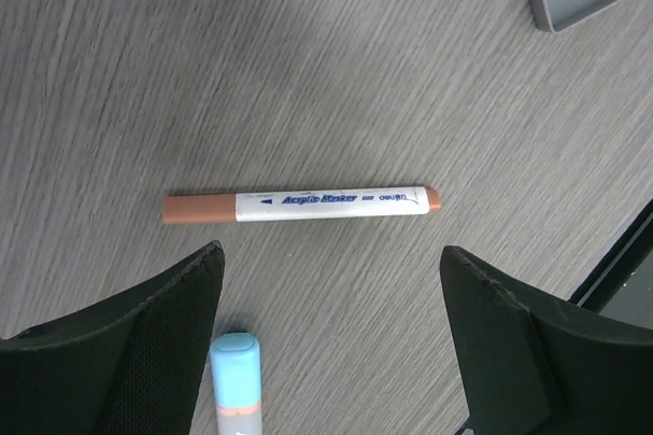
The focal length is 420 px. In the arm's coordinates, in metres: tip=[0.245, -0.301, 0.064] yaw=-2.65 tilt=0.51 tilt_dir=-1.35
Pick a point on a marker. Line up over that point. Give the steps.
Marker: at (398, 200)
Going straight down, the gripper lands at: (323, 205)
Gap right in the picture ≈ 0.035 m
Gap up in the picture ≈ -0.001 m
Picture right, in the arm's axes = (cos(yaw), sin(yaw)) = (cos(-2.65), sin(-2.65)) = (-0.882, -0.472)
Picture up, in the arm's axes = (-sin(yaw), cos(yaw)) = (0.472, -0.882)
Move = gap right · picture right + gap up · picture up = 0.035 · (-0.882, -0.472) + (-0.001) · (0.472, -0.882) = (-0.031, -0.016) m
Target = tip + move = (0.245, -0.301) + (-0.031, -0.016) = (0.214, -0.317) m
Length of the move = √((-0.031)² + (-0.016)²) = 0.035 m
Lined up before moving (within 0.02 m)? 0.035 ≥ 0.02, so no
